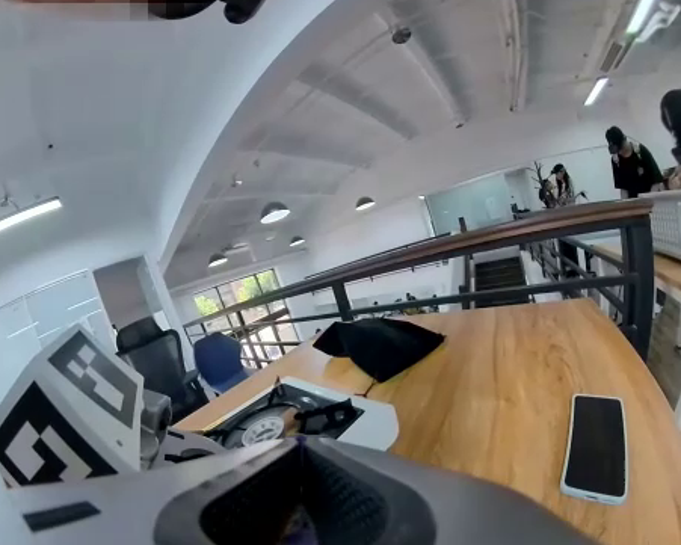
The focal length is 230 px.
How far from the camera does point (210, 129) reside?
4.531ft

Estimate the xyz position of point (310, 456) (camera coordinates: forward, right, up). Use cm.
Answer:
(7.8, -1.1, -7.9)

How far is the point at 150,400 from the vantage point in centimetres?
9.6

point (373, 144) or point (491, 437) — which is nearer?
point (491, 437)

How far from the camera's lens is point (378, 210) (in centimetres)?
606.8

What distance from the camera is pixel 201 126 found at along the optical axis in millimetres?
1455

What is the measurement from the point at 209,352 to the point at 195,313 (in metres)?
4.17

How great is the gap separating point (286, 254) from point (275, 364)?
6236mm

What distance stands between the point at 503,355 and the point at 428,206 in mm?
5793

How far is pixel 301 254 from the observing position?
7.03 metres

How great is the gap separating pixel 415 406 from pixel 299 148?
4573mm

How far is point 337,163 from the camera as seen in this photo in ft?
16.43

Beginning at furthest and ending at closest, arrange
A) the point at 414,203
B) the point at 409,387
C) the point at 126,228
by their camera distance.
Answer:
the point at 414,203 → the point at 126,228 → the point at 409,387

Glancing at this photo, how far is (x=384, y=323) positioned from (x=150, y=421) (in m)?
0.60

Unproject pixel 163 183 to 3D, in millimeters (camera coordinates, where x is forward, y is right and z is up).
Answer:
(2190, -1988, 1145)

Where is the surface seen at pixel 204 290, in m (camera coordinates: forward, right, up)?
(5.040, -3.350, -0.346)

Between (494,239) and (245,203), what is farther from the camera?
(245,203)

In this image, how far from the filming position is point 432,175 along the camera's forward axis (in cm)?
516.1

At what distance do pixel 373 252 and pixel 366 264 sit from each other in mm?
5373

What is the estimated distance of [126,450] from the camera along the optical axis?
4.8 centimetres

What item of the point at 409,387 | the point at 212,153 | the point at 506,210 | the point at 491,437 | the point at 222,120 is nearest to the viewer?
the point at 491,437

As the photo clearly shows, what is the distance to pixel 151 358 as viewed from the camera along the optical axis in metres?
1.10
